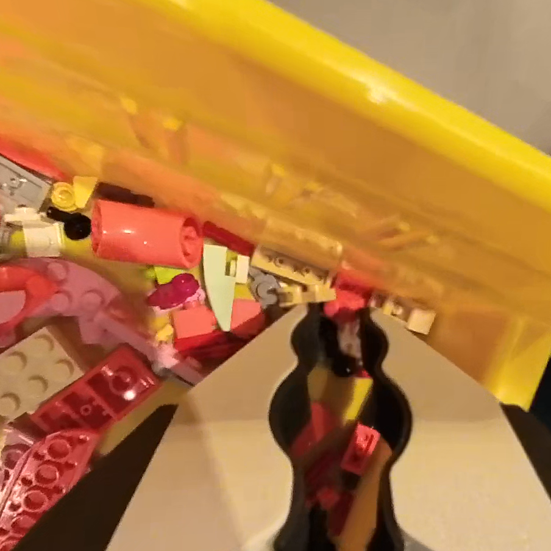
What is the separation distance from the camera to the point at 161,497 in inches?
2.94

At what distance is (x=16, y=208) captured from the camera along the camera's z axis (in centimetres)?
13.7

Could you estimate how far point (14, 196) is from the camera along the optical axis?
141 millimetres

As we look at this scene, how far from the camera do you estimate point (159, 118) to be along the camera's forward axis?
8.4 cm

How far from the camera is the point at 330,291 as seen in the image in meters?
0.15

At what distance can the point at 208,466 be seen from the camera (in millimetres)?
80

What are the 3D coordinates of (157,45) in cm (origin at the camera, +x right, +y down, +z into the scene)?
(-1.2, -2.5, 6.4)

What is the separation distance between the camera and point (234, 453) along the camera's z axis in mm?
82

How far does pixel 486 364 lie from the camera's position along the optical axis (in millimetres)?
120

